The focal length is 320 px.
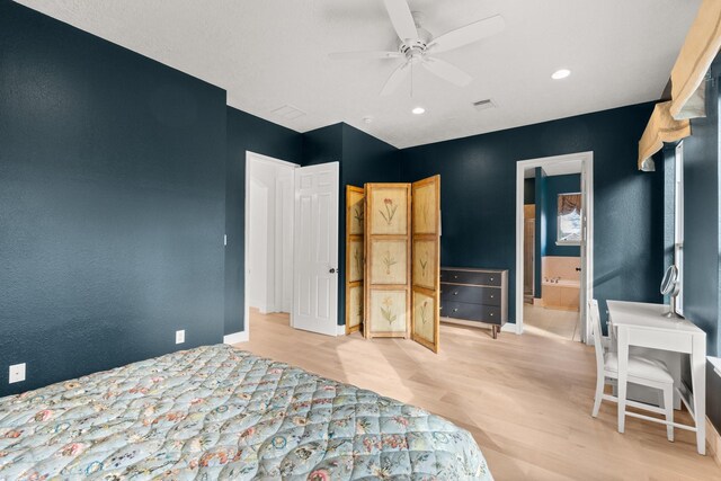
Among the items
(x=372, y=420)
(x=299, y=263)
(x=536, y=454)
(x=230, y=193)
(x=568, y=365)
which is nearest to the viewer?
(x=372, y=420)

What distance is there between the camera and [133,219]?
8.91 ft

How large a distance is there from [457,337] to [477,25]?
141 inches

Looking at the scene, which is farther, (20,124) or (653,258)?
(653,258)

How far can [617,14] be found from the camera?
225 cm

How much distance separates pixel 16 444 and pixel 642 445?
3155 mm

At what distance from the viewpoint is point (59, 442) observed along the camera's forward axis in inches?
41.5

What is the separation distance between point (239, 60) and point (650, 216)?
4.73 m

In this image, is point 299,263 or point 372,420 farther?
point 299,263

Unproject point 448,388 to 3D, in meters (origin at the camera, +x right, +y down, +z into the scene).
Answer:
(0.78, 1.30, 2.80)

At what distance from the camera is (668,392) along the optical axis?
207cm

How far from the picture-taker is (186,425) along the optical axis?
3.84 ft

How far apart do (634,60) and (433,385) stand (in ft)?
11.1

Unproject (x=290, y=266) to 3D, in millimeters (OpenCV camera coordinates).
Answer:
(-1241, 457, 5602)

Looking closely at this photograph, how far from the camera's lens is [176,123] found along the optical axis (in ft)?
9.95

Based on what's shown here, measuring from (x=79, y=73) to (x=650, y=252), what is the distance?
5.85 m

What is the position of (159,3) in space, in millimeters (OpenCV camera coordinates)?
(-1393, -1639, 2201)

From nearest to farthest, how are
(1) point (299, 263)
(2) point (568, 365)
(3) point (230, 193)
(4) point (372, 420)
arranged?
1. (4) point (372, 420)
2. (2) point (568, 365)
3. (3) point (230, 193)
4. (1) point (299, 263)

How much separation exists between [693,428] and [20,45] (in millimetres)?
5066

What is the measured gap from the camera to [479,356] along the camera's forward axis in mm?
3570

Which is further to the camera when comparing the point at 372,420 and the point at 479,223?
the point at 479,223

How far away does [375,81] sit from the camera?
10.7 feet

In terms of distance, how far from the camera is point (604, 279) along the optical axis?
12.8ft
